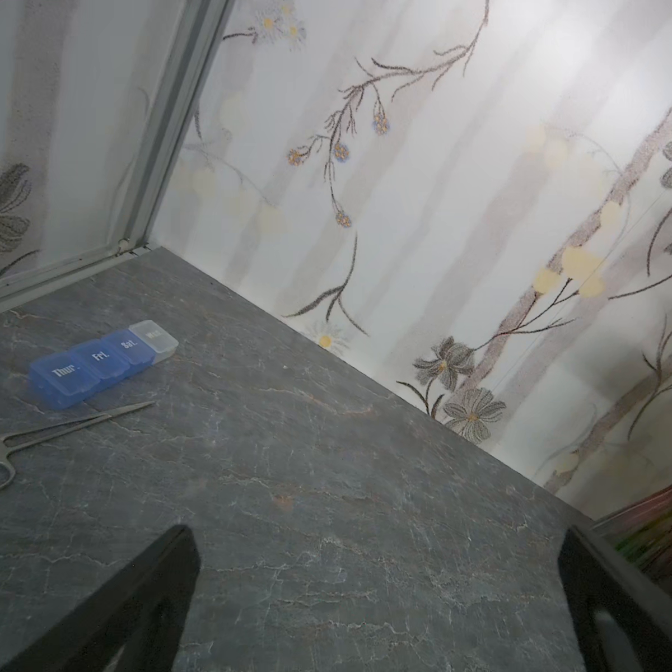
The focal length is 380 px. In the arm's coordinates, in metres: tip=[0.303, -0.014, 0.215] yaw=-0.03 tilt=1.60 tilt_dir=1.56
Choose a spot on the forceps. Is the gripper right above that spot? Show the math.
Forceps: pixel (30, 439)
Spot straight below the gripper: below the picture
Offset right in the picture ≈ -0.145 m
Offset up in the picture ≈ 0.137 m
Picture right, in the arm's axes = (cos(yaw), sin(yaw)) = (cos(-0.03), sin(-0.03)) = (1.000, -0.030)
Picture up, in the arm's axes = (-sin(yaw), cos(yaw)) = (0.030, 1.000)
Move = offset right × picture right + offset up × picture up = -0.145 × (1.000, -0.030) + 0.137 × (0.030, 1.000) = (-0.141, 0.141) m
Target = tip + move = (0.303, -0.014) + (-0.141, 0.141) = (0.162, 0.127) m
Length of the move = √((-0.141)² + 0.141²) = 0.199 m
Lined up (within 0.02 m)? 0.199 ≥ 0.02, so no
